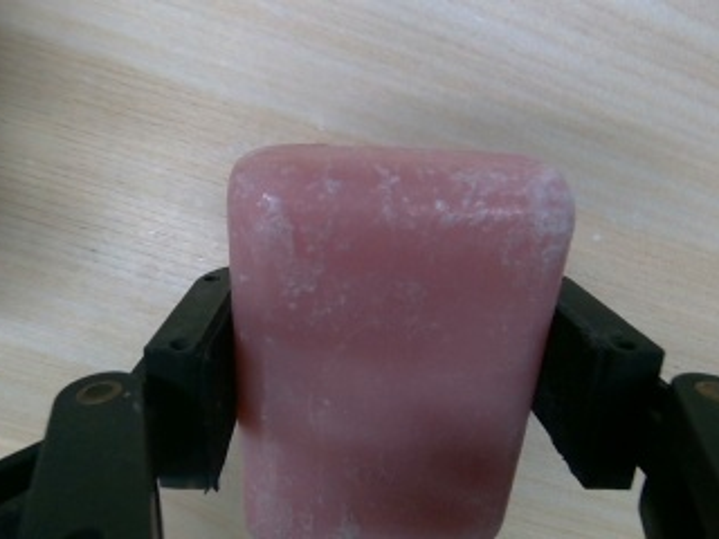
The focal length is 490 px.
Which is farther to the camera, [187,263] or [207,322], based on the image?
[187,263]

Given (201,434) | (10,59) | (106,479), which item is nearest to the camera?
(106,479)

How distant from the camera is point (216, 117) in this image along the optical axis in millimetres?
116

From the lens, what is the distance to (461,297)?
0.07m

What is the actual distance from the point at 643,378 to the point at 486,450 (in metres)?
0.03

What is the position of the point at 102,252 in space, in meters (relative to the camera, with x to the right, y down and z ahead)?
(-0.068, -0.004, 0.125)

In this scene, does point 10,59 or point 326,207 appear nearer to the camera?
point 326,207

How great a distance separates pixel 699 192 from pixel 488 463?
0.289 ft

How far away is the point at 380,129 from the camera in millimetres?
117

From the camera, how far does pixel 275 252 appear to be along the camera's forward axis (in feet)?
0.23

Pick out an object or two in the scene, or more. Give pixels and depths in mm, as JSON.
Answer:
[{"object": "pale wood table", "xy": [648, 102], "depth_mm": 115}]

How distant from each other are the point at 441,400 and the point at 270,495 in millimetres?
35

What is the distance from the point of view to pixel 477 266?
71 millimetres

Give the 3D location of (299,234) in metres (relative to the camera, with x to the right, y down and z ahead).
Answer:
(-0.008, -0.005, 0.069)

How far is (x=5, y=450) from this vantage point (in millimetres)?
142

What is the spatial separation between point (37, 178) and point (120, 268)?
0.03 metres

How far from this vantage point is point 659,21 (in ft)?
0.36

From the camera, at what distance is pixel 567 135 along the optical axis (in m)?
0.12
